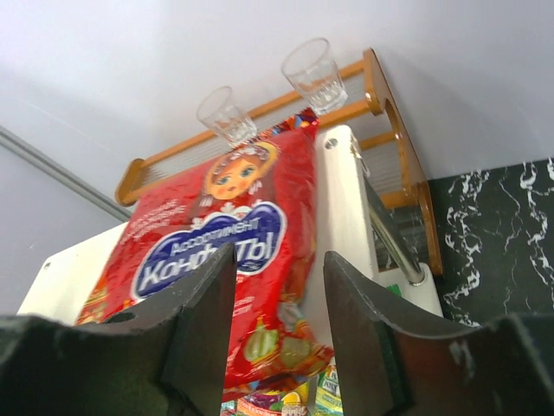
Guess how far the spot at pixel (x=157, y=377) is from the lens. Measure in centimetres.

6.1 cm.

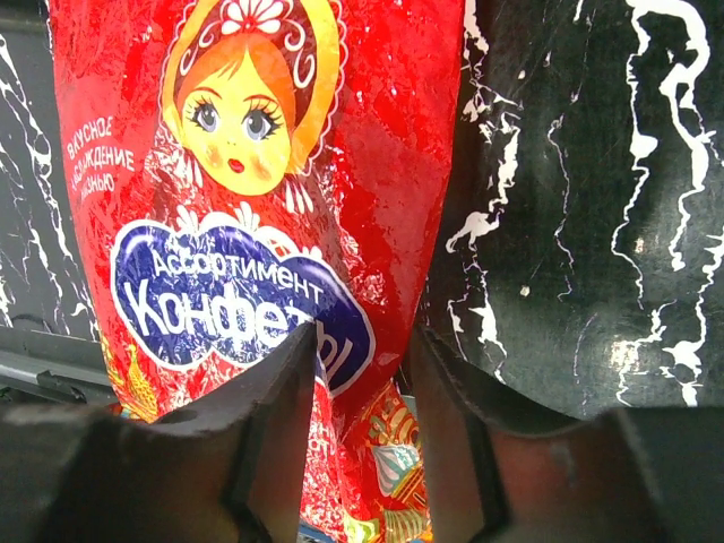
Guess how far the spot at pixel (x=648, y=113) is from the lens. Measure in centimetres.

13.0 cm.

